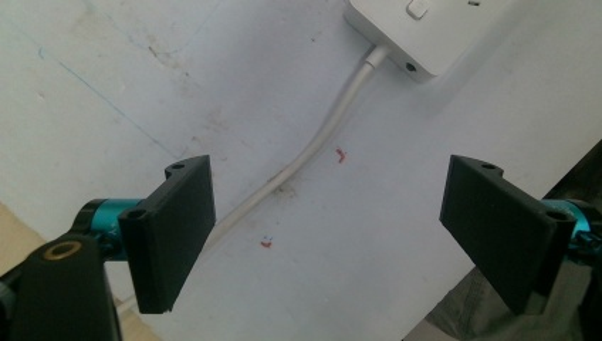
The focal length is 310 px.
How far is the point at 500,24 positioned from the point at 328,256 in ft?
0.745

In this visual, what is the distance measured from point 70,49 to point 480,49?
330 mm

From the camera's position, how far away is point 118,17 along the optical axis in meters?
0.248

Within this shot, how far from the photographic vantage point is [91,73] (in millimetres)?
253

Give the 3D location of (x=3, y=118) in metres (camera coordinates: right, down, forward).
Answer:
(-0.254, -0.044, 0.261)

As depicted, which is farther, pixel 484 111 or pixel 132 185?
pixel 132 185

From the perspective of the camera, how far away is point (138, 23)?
0.247m

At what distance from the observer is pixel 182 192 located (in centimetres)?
8.6

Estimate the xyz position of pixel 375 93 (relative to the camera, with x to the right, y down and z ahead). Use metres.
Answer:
(0.059, -0.062, 0.244)

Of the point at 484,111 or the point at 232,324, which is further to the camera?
the point at 232,324

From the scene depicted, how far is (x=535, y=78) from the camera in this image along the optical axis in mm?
238

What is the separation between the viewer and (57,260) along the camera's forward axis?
0.197 ft

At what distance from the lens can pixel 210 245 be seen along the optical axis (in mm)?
264

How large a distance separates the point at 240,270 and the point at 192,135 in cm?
12.2

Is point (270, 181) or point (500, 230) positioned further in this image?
point (270, 181)

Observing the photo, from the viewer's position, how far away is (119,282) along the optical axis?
0.887 ft

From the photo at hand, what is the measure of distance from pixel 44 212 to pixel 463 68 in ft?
1.222

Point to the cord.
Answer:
[313,147]
